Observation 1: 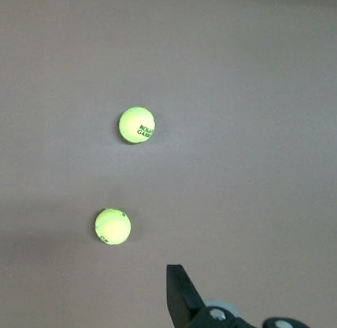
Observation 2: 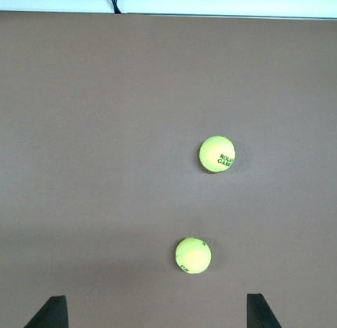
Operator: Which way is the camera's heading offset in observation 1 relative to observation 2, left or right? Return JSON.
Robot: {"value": "right"}
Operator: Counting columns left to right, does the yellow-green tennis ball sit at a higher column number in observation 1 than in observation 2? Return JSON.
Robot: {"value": "no"}
